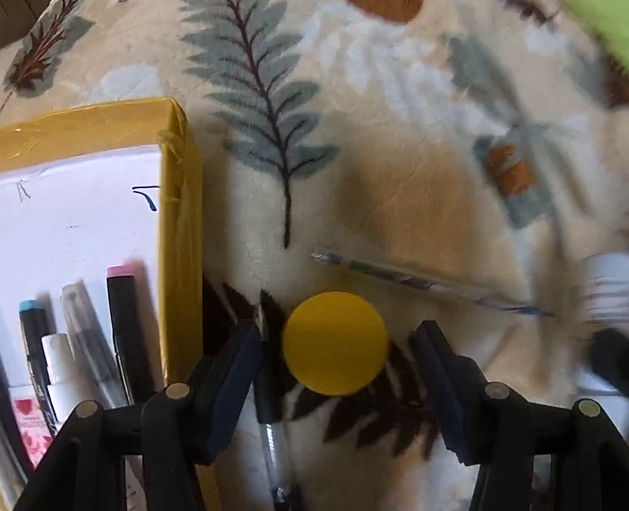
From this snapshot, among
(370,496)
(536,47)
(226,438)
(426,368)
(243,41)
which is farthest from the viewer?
(536,47)

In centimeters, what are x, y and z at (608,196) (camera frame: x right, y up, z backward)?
(21.2, 4.0, -16.9)

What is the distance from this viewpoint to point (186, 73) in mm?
153

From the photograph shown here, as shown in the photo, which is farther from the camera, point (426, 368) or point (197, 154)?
point (197, 154)

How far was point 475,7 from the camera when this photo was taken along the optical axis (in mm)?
183

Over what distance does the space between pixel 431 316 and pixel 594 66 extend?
12.30 inches

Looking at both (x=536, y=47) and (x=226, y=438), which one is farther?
(x=536, y=47)

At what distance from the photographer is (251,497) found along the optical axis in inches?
5.02

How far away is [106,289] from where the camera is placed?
13.3 centimetres

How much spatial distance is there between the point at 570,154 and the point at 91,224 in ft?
0.98

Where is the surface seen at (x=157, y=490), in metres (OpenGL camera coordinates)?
(-0.031, -0.045, -0.046)

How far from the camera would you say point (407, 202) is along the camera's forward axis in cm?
15.1

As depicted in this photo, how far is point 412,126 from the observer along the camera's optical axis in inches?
6.11

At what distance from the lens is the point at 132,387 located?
11.6cm

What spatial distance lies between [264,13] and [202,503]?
219mm

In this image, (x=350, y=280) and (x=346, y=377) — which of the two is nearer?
(x=346, y=377)

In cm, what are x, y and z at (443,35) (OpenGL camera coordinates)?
(7.7, 13.4, -16.0)

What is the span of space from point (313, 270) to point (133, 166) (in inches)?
3.99

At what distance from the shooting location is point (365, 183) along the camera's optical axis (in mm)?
155

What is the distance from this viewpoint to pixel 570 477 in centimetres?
4.3

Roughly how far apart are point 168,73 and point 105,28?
0.294 feet

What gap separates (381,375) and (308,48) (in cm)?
17.8

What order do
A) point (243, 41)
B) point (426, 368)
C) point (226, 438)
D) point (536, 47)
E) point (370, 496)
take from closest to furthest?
point (226, 438) < point (426, 368) < point (370, 496) < point (243, 41) < point (536, 47)
